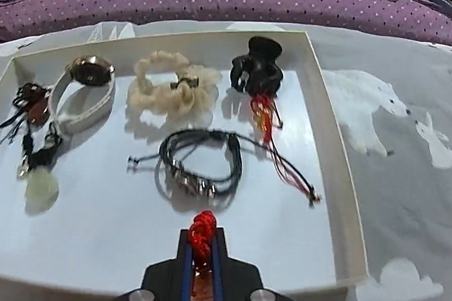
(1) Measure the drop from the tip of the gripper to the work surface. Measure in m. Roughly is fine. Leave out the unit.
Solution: 0.09
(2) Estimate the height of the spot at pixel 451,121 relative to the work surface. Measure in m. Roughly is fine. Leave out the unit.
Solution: 0.00
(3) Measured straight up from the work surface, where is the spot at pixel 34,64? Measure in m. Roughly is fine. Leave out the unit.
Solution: 0.02
